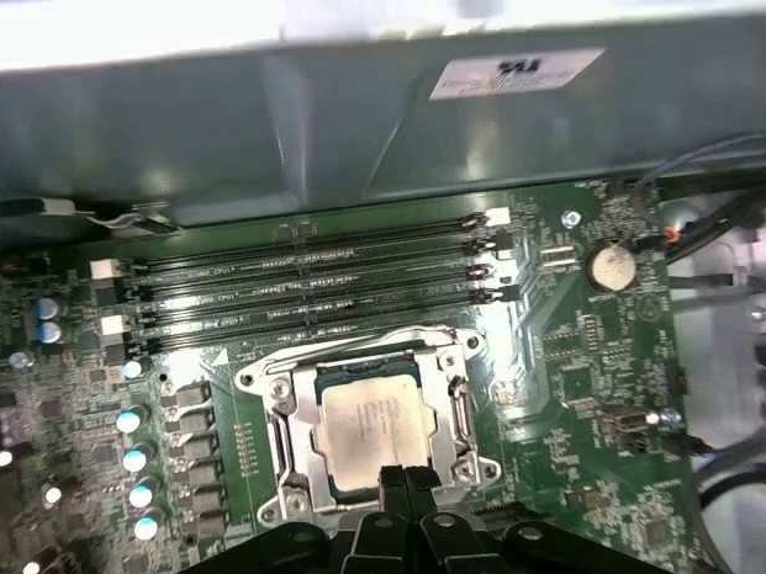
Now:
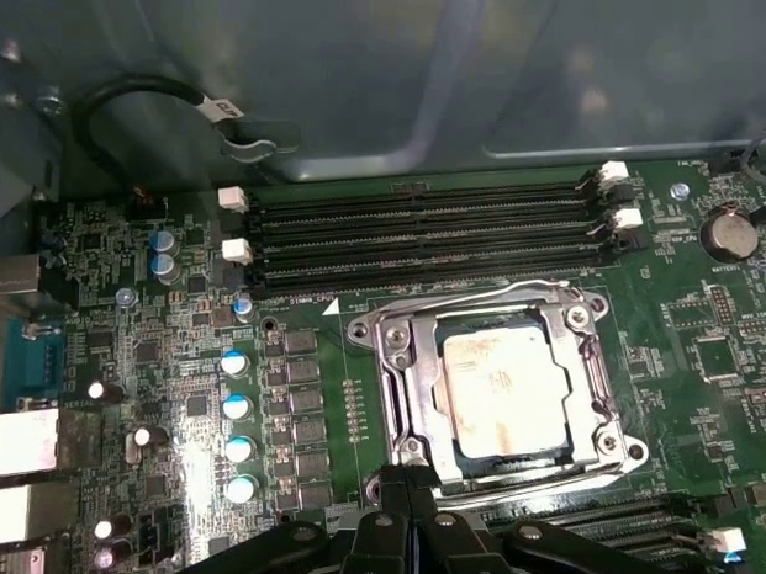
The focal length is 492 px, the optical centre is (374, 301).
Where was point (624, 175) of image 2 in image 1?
[506, 222]
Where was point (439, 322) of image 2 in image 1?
[319, 371]
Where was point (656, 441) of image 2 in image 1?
[512, 460]
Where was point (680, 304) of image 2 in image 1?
[552, 336]
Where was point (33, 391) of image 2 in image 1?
out of view
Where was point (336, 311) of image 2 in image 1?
[225, 360]
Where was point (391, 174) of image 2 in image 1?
[276, 214]
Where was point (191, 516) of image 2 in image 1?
[110, 543]
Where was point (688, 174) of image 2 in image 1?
[583, 199]
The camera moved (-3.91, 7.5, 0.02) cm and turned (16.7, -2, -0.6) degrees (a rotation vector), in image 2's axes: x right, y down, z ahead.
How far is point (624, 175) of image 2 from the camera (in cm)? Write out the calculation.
Same point in image 1: (506, 222)
Lens distortion: small
Without the rotation = (506, 222) rotated by (-16.7, 2, 0.6) degrees = (524, 368)
Parallax in y = 368 - 175 = 193 px
Pixels from centre = 368 - 301 = 67 px
Depth = (focal length * move down - pixels from centre * move ahead) / parallax = (492 * 7.5 - 67 * 0.02) / 193 = (3690 - 1.34) / 193 = 3688.66 / 193 = 19.1 cm
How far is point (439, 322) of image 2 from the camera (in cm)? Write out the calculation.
Same point in image 1: (319, 371)
Lens distortion: small
Without the rotation = (319, 371) rotated by (-16.7, 2, 0.6) degrees = (331, 527)
Parallax in y = 527 - 322 = 205 px
Pixels from centre = 527 - 301 = 226 px
Depth = (focal length * move down - pixels from centre * move ahead) / parallax = (492 * 7.5 - 226 * 0.02) / 205 = (3690 - 4.52) / 205 = 3685.48 / 205 = 18.0 cm
